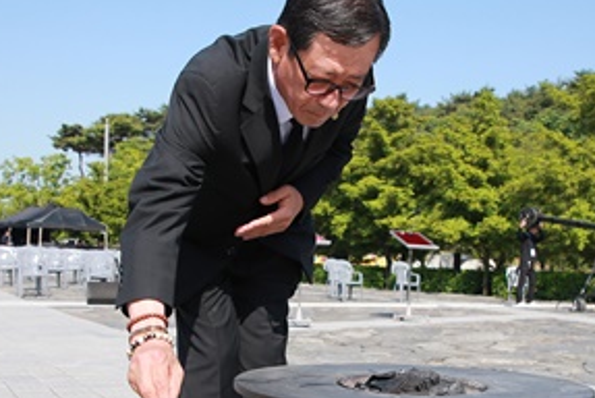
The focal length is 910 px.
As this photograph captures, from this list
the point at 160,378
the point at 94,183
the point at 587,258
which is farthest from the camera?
the point at 94,183

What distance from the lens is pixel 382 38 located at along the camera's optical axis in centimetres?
243

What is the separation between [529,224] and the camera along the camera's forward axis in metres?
19.2

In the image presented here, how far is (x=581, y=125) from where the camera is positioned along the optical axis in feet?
102

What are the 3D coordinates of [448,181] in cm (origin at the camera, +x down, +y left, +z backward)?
(-58, -510, -3076)

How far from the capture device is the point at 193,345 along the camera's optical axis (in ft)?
10.3

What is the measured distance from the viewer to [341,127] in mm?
3039

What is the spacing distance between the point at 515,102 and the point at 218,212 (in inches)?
3067

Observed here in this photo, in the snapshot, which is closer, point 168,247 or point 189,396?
point 168,247

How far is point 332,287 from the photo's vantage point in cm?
2198

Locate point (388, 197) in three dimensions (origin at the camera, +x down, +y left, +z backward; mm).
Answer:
(-23, -3237, -32331)

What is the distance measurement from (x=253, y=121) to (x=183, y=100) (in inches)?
8.6

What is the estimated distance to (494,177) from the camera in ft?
102

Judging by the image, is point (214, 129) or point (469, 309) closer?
point (214, 129)

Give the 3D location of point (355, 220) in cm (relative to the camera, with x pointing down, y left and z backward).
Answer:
(83, -218, -3413)

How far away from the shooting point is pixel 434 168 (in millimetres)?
31249

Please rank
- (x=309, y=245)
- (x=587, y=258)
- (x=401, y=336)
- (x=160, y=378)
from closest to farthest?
(x=160, y=378) < (x=309, y=245) < (x=401, y=336) < (x=587, y=258)

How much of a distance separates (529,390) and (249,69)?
4.11ft

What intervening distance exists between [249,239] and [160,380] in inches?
36.7

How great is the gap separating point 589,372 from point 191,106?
6.79 meters

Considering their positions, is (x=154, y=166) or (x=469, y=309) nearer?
(x=154, y=166)

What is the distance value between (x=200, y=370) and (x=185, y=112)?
93cm

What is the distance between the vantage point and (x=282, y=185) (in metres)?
2.99
